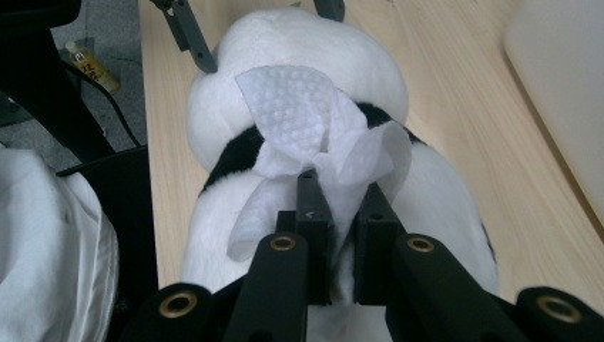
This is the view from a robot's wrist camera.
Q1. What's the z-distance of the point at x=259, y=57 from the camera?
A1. 6.5 inches

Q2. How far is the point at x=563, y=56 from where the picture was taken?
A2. 8.5 inches

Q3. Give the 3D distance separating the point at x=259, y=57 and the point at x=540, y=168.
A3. 9.0 inches

